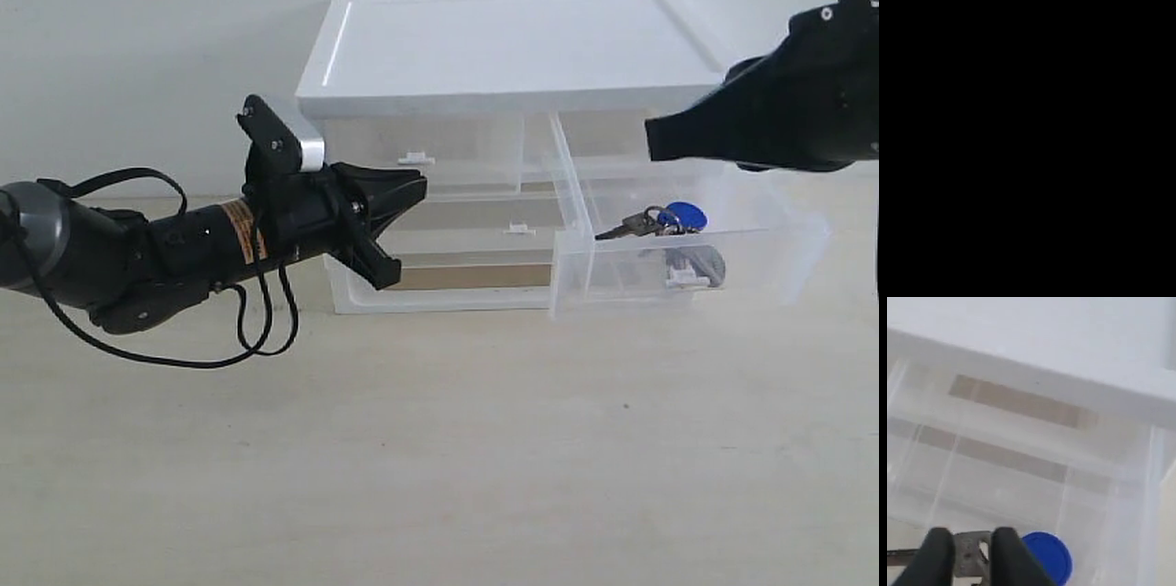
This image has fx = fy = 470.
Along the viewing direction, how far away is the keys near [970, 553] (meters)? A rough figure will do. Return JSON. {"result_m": 0.24}
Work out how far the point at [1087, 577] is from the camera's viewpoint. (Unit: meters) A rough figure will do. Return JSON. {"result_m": 0.40}
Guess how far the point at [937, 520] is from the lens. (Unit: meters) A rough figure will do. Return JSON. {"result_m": 0.41}
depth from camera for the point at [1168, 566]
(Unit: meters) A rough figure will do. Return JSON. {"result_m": 0.42}
